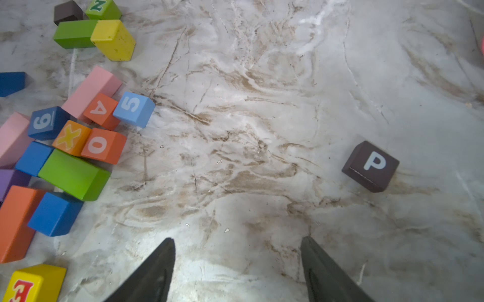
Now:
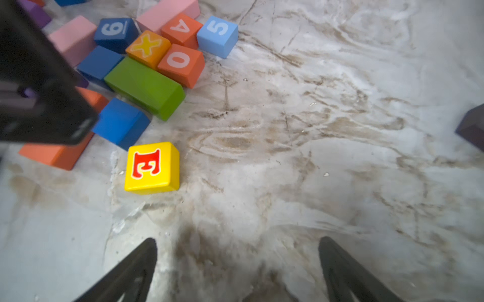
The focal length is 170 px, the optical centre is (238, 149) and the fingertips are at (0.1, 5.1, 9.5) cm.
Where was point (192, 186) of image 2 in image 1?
[118, 258]
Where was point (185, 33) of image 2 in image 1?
[103, 115]
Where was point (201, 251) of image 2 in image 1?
out of view
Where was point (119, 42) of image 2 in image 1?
[50, 132]
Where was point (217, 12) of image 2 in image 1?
[137, 77]
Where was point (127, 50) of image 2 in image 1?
[53, 144]
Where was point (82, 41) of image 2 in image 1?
[18, 139]
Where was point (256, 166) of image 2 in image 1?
[169, 231]
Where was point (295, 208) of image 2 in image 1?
[200, 265]
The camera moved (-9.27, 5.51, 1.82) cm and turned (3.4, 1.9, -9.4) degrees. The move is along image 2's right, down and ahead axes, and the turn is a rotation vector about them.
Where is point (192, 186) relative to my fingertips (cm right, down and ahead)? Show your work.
Same point in image 1: (118, 258)
Lens distortion: small
With the camera's turn undone = (118, 258) rotated by (-3.4, -1.9, 9.4) degrees = (86, 253)
Parallax in x = 86 - 192 = -106 px
Pixels from centre = 86 - 238 = -152 px
Depth = (focal length × move right - pixels from centre × move ahead) / parallax = (170 × (-9.27) - (-152) × 1.82) / (-106) = (-1575.9 - (-276.64)) / (-106) = -1299.26 / (-106) = 12.3 cm
Right of the camera ≈ -3.3 cm
Down from the camera ≈ 2.5 cm
Offset = (right, down, depth) - fingertips = (-3.3, 2.5, 12.3) - (0.1, 5.1, 9.5) = (-3.4, -2.6, 2.8) cm
Between the fingers? no
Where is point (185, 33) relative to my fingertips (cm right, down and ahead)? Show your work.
Same point in image 1: (103, 115)
Lens distortion: small
With the camera's turn undone = (103, 115) rotated by (-3.4, -1.9, 9.4) degrees = (102, 102)
Parallax in x = 102 - 185 = -83 px
Pixels from centre = 102 - 238 = -136 px
Depth = (focal length × move right - pixels from centre × move ahead) / parallax = (170 × (-9.27) - (-136) × 1.82) / (-83) = (-1575.9 - (-247.52)) / (-83) = -1328.38 / (-83) = 16.0 cm
Right of the camera ≈ -5.0 cm
Down from the camera ≈ -10.2 cm
Offset = (right, down, depth) - fingertips = (-5.0, -10.2, 16.0) - (0.1, 5.1, 9.5) = (-5.1, -15.3, 6.5) cm
Between the fingers? no
